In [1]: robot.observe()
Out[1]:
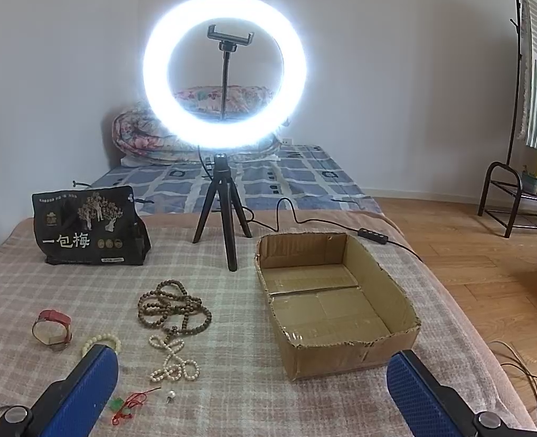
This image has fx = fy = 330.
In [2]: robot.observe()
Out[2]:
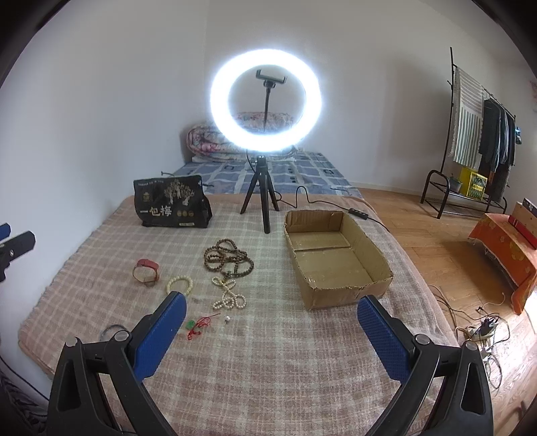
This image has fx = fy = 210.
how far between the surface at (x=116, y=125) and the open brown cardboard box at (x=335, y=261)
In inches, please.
35.3 inches

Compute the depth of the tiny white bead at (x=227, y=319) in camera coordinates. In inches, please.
12.5 inches

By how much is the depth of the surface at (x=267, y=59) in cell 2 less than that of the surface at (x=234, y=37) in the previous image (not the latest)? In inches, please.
4.6 inches

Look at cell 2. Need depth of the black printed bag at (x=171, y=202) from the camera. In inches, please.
21.1 inches

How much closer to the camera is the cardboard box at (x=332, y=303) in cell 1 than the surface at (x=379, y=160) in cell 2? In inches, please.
48.4 inches

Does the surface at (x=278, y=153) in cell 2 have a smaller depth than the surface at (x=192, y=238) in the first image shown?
no

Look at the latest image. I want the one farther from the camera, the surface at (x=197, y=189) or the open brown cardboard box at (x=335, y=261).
the surface at (x=197, y=189)

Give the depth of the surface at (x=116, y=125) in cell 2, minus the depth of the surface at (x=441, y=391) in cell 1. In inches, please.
18.9 inches

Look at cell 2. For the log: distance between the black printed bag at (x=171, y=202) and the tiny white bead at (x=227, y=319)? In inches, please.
15.0 inches

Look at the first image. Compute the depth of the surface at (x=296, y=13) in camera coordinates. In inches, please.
61.1 inches

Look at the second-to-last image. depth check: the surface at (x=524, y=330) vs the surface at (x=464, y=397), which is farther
the surface at (x=524, y=330)

